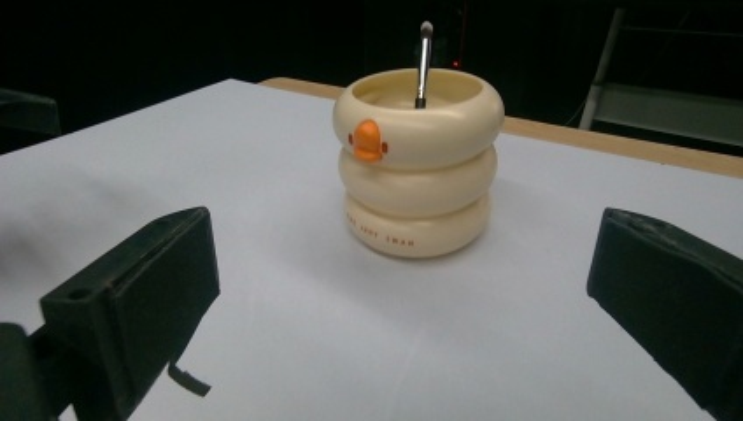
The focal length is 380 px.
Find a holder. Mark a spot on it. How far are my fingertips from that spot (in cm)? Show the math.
Where the fingertips would meet: at (400, 239), depth: about 11.2 cm
Holder: at (417, 162), depth: about 20.3 cm
Ahead = object depth - fingertip depth = 20.3 - 11.2 = 9.1 cm
Right of the fingertips: about 1.6 cm
Down from the fingertips: about -3.4 cm
Straight-line distance = sqrt(ahead^2 + right^2 + down^2) = sqrt(9.1^2 + 1.6^2 + (-3.4)^2) = 9.8 cm
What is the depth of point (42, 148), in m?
0.428
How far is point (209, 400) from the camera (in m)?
0.178
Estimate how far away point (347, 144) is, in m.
0.216
